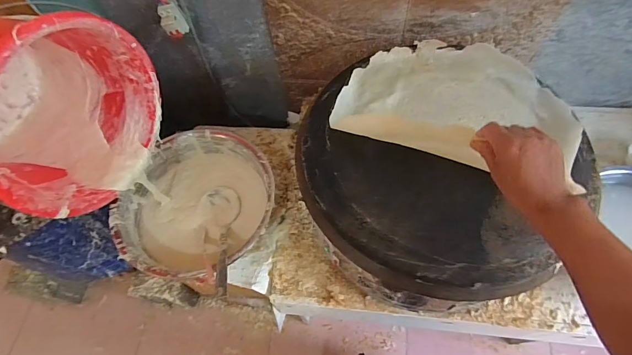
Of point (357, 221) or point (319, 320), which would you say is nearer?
point (357, 221)

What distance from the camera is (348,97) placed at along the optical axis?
728 millimetres

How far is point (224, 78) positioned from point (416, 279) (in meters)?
0.88

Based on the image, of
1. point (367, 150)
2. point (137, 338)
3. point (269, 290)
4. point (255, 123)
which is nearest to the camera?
point (367, 150)

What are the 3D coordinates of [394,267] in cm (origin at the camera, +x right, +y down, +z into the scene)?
(13.1, 14.9, 59.6)

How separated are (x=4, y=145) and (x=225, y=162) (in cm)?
49.1

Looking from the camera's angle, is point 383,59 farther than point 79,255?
No

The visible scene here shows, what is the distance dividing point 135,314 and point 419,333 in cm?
112.4

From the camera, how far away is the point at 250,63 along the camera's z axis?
1086 millimetres

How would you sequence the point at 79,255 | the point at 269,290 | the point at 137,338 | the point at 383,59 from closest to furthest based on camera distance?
the point at 383,59
the point at 269,290
the point at 79,255
the point at 137,338

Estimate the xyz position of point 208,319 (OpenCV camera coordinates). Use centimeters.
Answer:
(-41.7, 55.2, 139.4)

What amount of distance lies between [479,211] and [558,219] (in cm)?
20.5

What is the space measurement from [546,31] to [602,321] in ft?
2.43

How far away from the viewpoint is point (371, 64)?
0.79m

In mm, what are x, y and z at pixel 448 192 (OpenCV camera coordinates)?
(229, 25, 621)

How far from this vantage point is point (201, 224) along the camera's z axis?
3.077 ft

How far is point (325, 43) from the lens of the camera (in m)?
0.95

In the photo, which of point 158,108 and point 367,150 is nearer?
point 367,150

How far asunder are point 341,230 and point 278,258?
329mm

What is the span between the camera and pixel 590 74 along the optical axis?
95.1 centimetres

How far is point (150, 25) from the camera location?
1030 millimetres

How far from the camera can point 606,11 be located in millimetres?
808

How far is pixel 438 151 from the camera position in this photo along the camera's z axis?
0.63m
